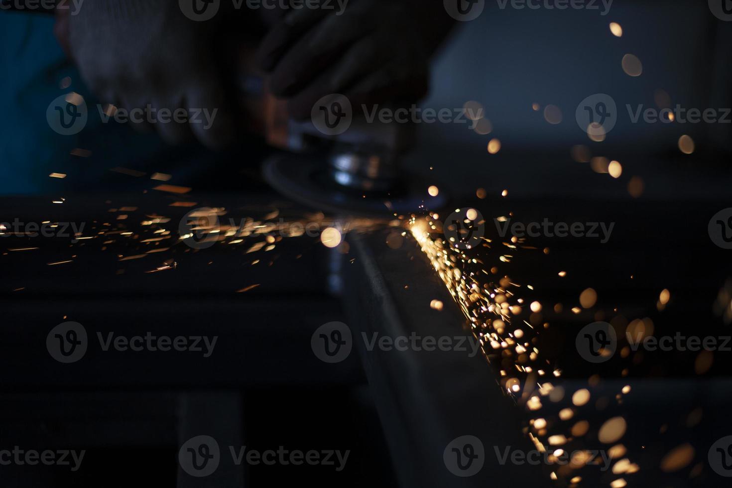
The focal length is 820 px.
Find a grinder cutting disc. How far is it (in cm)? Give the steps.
Position in the image: (339, 196)
Edges: (263, 171), (443, 206)
Apparent size = √((443 − 263)² + (206 − 171)²) = 183 px
Actual size ≈ 12.3 cm
Distance = focal length × actual size ÷ apparent size = 820 × 12.3 ÷ 183 = 55.1 cm
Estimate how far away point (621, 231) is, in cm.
51.5
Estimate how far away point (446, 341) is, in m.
0.372
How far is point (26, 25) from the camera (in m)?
0.674
